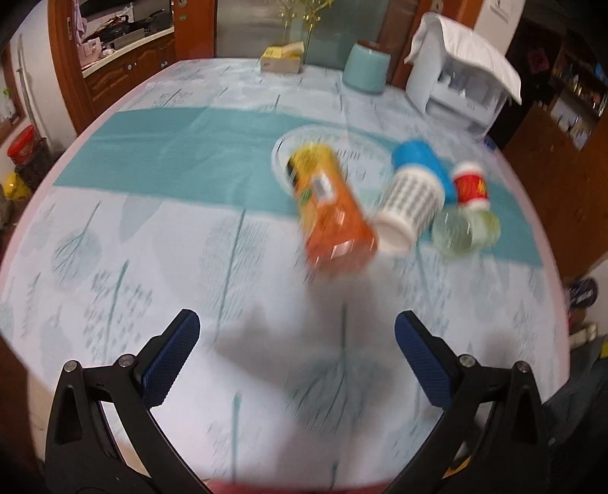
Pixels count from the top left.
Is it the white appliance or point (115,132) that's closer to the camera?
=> Point (115,132).
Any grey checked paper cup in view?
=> Yep.
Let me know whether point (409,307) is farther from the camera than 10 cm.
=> Yep.
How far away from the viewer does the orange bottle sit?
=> About 20.7 cm.
